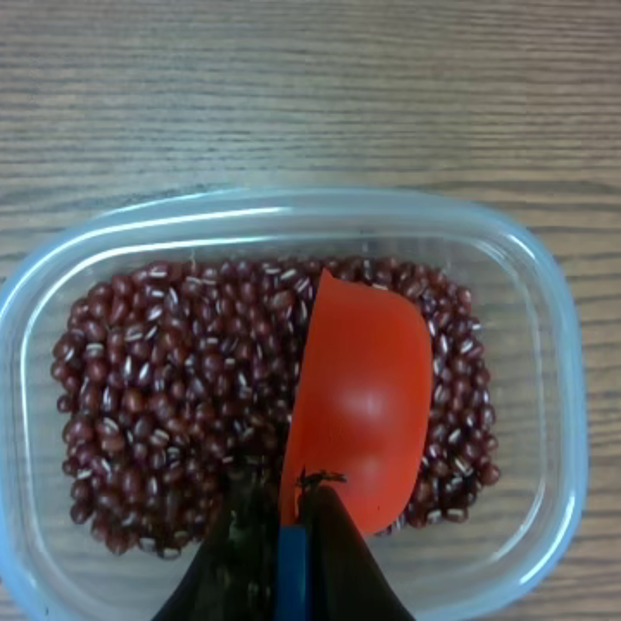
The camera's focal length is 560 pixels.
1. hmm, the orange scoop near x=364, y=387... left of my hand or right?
right
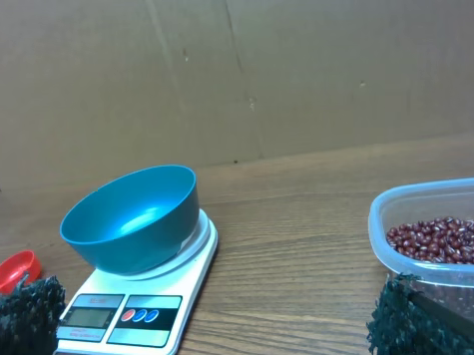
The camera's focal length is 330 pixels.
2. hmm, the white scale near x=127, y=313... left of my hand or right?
left
